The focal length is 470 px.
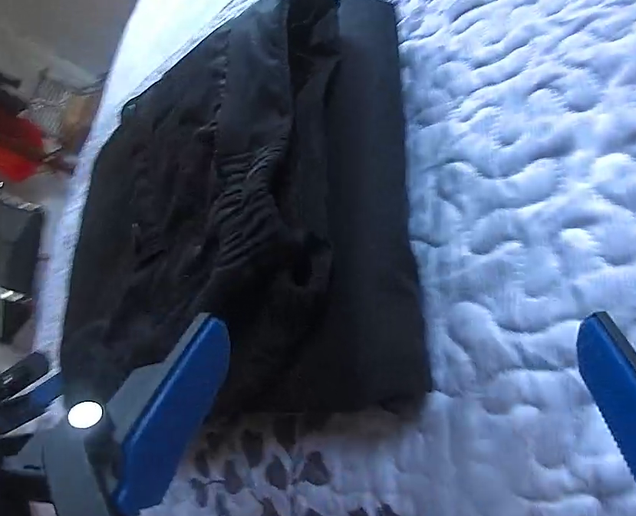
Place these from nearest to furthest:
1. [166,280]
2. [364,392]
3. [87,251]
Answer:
1. [364,392]
2. [166,280]
3. [87,251]

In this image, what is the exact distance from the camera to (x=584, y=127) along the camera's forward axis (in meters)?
0.162

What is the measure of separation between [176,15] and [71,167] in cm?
171.4

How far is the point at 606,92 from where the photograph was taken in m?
0.157

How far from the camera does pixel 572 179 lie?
0.162 metres

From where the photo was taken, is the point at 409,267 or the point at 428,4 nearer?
the point at 409,267

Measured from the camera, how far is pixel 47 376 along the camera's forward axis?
417 mm

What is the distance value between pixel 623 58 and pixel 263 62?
0.155m

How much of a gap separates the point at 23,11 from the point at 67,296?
2571 millimetres

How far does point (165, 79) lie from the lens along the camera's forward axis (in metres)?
0.268

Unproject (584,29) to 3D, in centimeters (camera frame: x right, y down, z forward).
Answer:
(11.9, -10.3, 17.1)

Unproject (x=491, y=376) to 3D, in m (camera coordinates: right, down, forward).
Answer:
(0.066, 0.049, 0.173)

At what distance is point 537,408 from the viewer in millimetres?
156

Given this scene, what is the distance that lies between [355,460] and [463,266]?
109 mm

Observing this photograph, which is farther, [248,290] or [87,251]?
[87,251]

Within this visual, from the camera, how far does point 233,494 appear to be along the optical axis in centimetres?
28.2

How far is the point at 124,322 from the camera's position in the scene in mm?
280

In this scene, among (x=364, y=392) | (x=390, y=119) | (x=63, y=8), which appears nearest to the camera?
(x=364, y=392)

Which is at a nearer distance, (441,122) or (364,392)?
(364,392)

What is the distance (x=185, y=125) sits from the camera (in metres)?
0.233

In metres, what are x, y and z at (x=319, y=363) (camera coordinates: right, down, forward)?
(0.000, 0.042, 0.186)

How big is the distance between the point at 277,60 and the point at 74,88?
276.5cm

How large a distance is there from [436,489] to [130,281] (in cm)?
21.8
